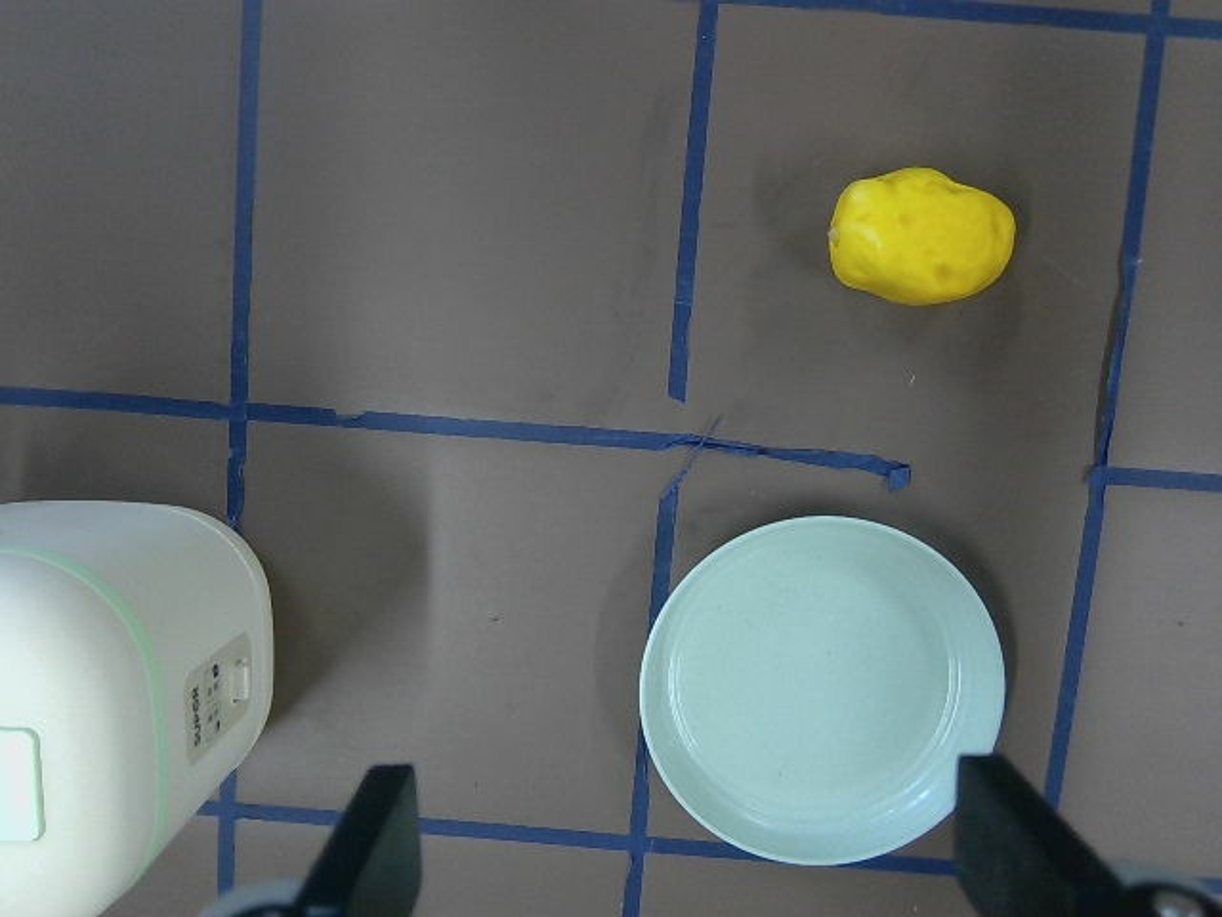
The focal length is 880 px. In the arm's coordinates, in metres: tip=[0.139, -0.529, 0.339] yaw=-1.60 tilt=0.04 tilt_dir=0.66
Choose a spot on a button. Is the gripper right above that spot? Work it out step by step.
Button: at (20, 744)
Spot straight below the gripper: (656, 525)
Offset right in the picture ≈ -0.241 m
Offset up in the picture ≈ -0.053 m
Picture right, in the arm's axes = (cos(yaw), sin(yaw)) = (cos(-1.60), sin(-1.60)) = (-0.029, -1.000)
Picture up, in the arm's axes = (-sin(yaw), cos(yaw)) = (1.000, -0.029)
Move = offset right * picture right + offset up * picture up = -0.241 * (-0.029, -1.000) + (-0.053) * (1.000, -0.029) = (-0.046, 0.243) m
Goal = tip + move = (0.139, -0.529) + (-0.046, 0.243) = (0.093, -0.286) m
Length of the move = sqrt((-0.046)^2 + 0.243^2) = 0.247 m
Lined up (within 0.02 m)? 0.247 >= 0.02, so no
